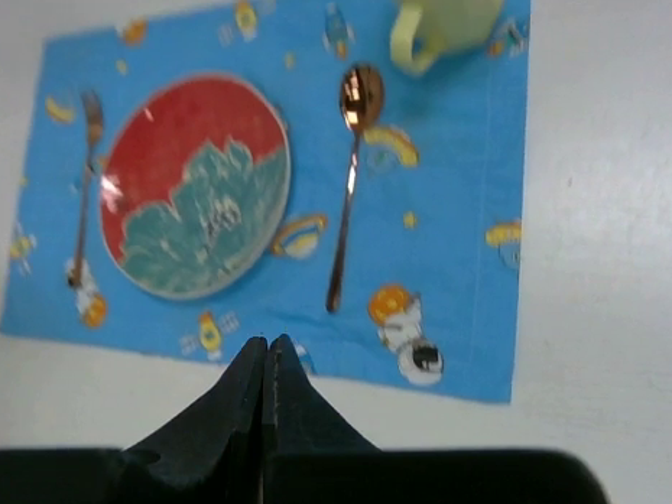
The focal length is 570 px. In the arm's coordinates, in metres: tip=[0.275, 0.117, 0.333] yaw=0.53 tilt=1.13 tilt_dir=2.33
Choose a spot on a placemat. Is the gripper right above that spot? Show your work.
Placemat: at (424, 322)
Going straight down, the gripper lands at: (470, 373)
Error right in the picture ≈ -0.032 m
Error up in the picture ≈ 0.040 m
Picture right, in the arm's axes = (cos(yaw), sin(yaw)) = (cos(0.53), sin(0.53)) = (0.863, 0.506)
Picture up, in the arm's axes = (-sin(yaw), cos(yaw)) = (-0.506, 0.863)
Move = error right · picture right + error up · picture up = -0.032 · (0.863, 0.506) + 0.040 · (-0.506, 0.863) = (-0.048, 0.018) m
Goal = tip + move = (0.275, 0.117) + (-0.048, 0.018) = (0.227, 0.135) m
Distance to move = √((-0.048)² + 0.018²) = 0.051 m
Lined up (within 0.02 m)? 0.051 ≥ 0.02, so no
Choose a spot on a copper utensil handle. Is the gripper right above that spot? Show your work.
Copper utensil handle: at (334, 296)
Going straight down, the gripper lands at: (470, 373)
Error right in the picture ≈ -0.105 m
Error up in the picture ≈ 0.066 m
Picture right, in the arm's axes = (cos(yaw), sin(yaw)) = (cos(0.53), sin(0.53)) = (0.863, 0.506)
Picture up, in the arm's axes = (-sin(yaw), cos(yaw)) = (-0.506, 0.863)
Move = error right · picture right + error up · picture up = -0.105 · (0.863, 0.506) + 0.066 · (-0.506, 0.863) = (-0.124, 0.004) m
Goal = tip + move = (0.275, 0.117) + (-0.124, 0.004) = (0.151, 0.121) m
Distance to move = √((-0.124)² + 0.004²) = 0.124 m
Lined up (within 0.02 m)? 0.124 ≥ 0.02, so no
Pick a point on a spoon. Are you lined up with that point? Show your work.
Spoon: at (363, 84)
Going straight down, the gripper lands at: (470, 373)
Error right in the picture ≈ -0.065 m
Error up in the picture ≈ 0.241 m
Picture right, in the arm's axes = (cos(yaw), sin(yaw)) = (cos(0.53), sin(0.53)) = (0.863, 0.506)
Picture up, in the arm's axes = (-sin(yaw), cos(yaw)) = (-0.506, 0.863)
Move = error right · picture right + error up · picture up = -0.065 · (0.863, 0.506) + 0.241 · (-0.506, 0.863) = (-0.178, 0.175) m
Goal = tip + move = (0.275, 0.117) + (-0.178, 0.175) = (0.097, 0.292) m
Distance to move = √((-0.178)² + 0.175²) = 0.250 m
Lined up (within 0.02 m)? 0.250 ≥ 0.02, so no
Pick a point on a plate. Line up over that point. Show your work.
Plate: at (195, 181)
Going straight down, the gripper lands at: (470, 373)
Error right in the picture ≈ -0.240 m
Error up in the picture ≈ 0.188 m
Picture right, in the arm's axes = (cos(yaw), sin(yaw)) = (cos(0.53), sin(0.53)) = (0.863, 0.506)
Picture up, in the arm's axes = (-sin(yaw), cos(yaw)) = (-0.506, 0.863)
Move = error right · picture right + error up · picture up = -0.240 · (0.863, 0.506) + 0.188 · (-0.506, 0.863) = (-0.302, 0.041) m
Goal = tip + move = (0.275, 0.117) + (-0.302, 0.041) = (-0.027, 0.158) m
Distance to move = √((-0.302)² + 0.041²) = 0.305 m
Lined up to begin with (within 0.02 m)? 0.305 ≥ 0.02, so no
